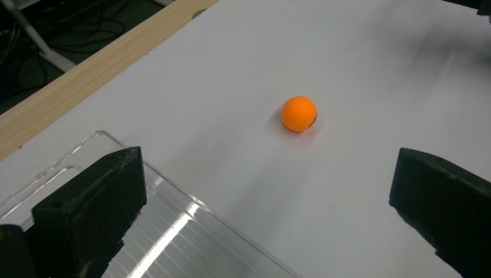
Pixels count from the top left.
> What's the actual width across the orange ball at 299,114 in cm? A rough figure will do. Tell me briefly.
The orange ball at 299,114 measures 4 centimeters across.
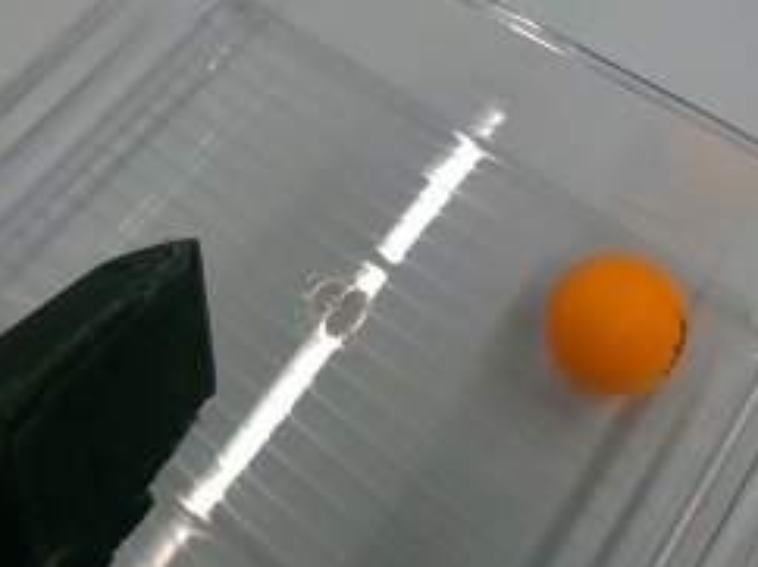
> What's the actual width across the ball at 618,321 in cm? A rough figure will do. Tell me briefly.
The ball at 618,321 measures 4 centimeters across.
